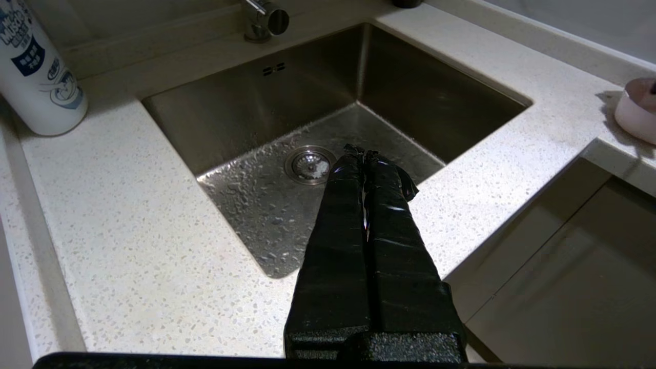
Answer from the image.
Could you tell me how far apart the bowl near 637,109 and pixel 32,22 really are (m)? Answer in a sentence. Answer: From the bowl near 637,109 to pixel 32,22 it is 0.795 metres.
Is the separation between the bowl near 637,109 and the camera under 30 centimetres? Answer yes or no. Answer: No.
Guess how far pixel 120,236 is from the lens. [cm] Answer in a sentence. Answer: The camera is separated from pixel 120,236 by 35.5 centimetres.
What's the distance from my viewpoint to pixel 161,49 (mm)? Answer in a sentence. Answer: Along the camera's viewing axis, pixel 161,49 is 594 millimetres out.
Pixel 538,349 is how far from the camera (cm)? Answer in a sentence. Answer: From where the picture was taken, pixel 538,349 is about 84.1 centimetres away.
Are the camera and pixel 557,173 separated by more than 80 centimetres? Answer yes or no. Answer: No.
